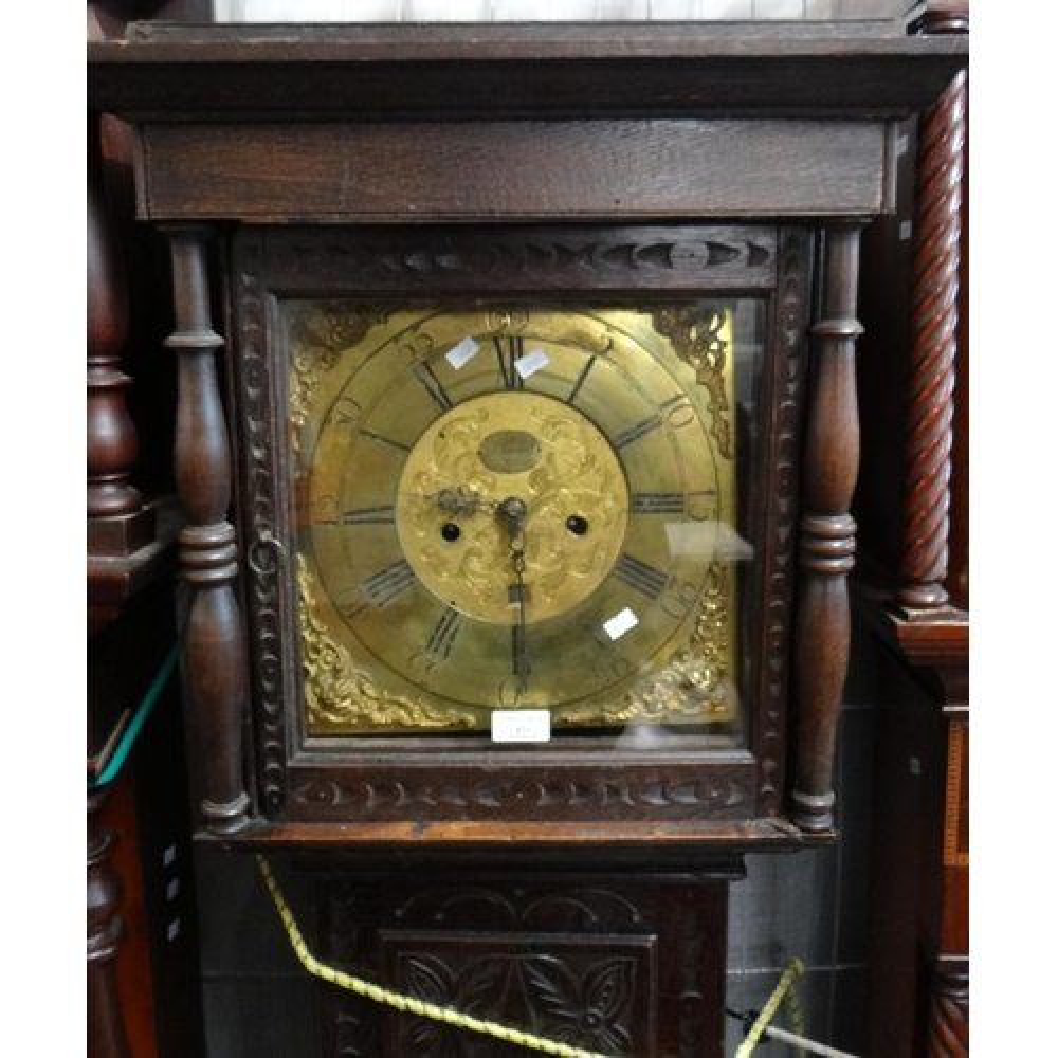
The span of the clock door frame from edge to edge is 14.9 inches.
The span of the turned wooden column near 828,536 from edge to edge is 1.3 inches.
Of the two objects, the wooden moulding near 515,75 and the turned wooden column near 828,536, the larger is the wooden moulding.
